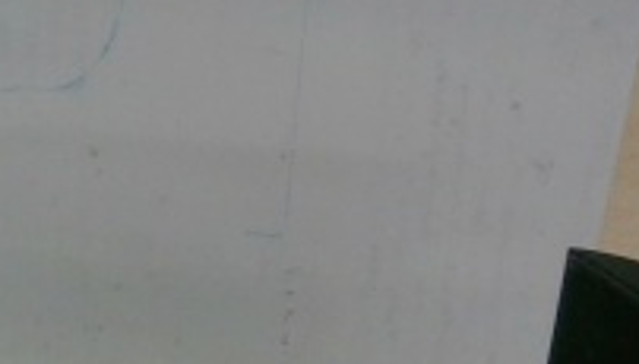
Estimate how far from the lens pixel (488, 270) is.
0.28 meters

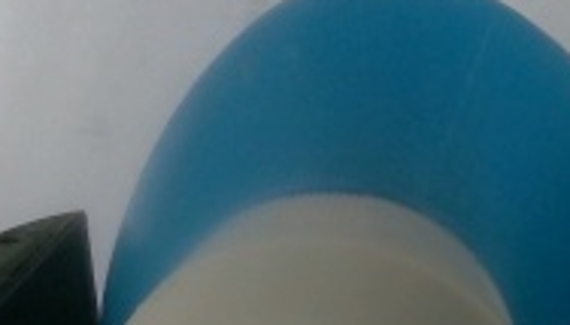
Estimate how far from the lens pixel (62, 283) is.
0.09 meters

